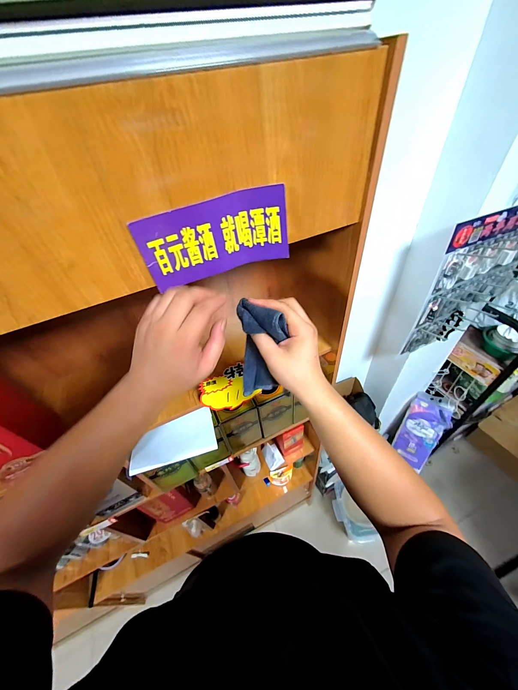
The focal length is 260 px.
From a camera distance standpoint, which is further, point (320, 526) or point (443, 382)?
point (320, 526)

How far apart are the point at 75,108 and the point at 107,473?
374 millimetres

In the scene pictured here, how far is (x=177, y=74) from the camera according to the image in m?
0.24

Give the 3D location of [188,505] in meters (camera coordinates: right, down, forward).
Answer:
(-0.284, 0.642, 1.032)

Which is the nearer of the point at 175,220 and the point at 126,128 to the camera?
the point at 126,128

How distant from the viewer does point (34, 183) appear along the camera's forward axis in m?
0.25

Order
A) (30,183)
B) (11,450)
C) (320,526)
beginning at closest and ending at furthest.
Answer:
(30,183) → (11,450) → (320,526)

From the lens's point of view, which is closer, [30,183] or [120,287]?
[30,183]

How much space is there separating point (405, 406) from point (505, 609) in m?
1.56

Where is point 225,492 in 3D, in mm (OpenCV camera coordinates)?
(-146, 647, 1133)

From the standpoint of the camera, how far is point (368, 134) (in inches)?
13.96

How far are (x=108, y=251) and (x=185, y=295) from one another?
107 millimetres

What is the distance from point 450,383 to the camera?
1.52 metres

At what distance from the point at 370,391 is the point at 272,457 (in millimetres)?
737

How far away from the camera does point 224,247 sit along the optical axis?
1.196 feet

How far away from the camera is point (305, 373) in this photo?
0.35 meters

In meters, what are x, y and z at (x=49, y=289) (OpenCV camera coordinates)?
(-0.248, -0.066, 0.306)

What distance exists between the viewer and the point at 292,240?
1.320 feet

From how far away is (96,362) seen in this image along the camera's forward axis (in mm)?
710

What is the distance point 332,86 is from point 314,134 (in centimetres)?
4.7

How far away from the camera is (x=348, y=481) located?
37.4cm

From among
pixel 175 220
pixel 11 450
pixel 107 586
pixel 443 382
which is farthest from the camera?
pixel 443 382

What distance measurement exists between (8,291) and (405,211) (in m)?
1.09
